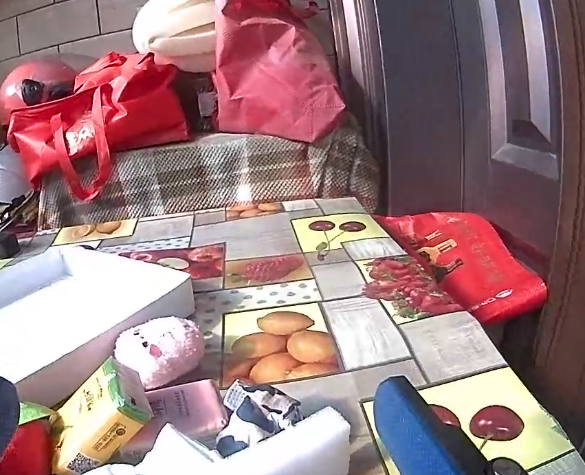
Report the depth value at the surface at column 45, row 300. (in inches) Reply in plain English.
The range from the camera to the surface at column 45, row 300 is 18.0 inches.
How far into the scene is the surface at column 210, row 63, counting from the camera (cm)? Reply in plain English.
The estimated depth of the surface at column 210, row 63 from the camera is 92.3 centimeters.
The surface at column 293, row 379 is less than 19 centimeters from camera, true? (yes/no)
No
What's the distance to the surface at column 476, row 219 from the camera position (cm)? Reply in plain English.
In this image, the depth of the surface at column 476, row 219 is roughly 80.7 centimeters.
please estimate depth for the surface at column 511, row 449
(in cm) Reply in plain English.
Relative to the camera, the surface at column 511, row 449 sits at a depth of 22.2 centimeters.
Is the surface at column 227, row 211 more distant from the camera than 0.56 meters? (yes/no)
Yes
